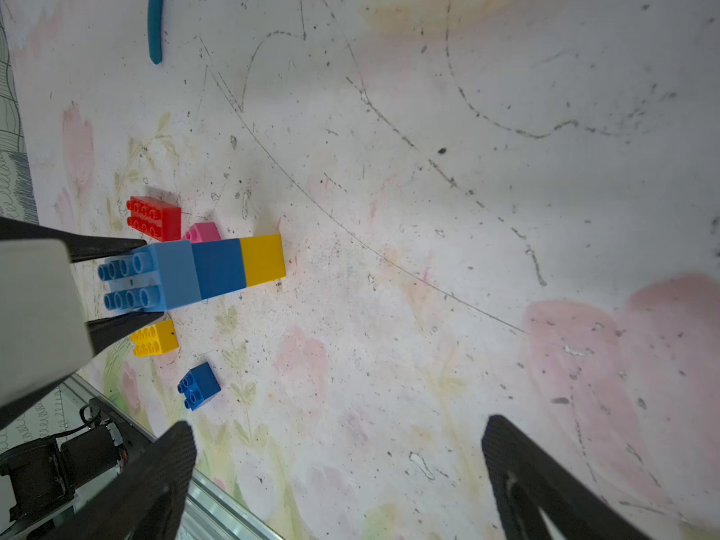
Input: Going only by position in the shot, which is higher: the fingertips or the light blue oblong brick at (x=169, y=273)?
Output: The light blue oblong brick at (x=169, y=273).
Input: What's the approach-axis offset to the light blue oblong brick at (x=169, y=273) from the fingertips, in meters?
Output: 0.071
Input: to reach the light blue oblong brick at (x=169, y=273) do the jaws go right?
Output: No.
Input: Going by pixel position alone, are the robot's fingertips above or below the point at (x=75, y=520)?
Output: Above.
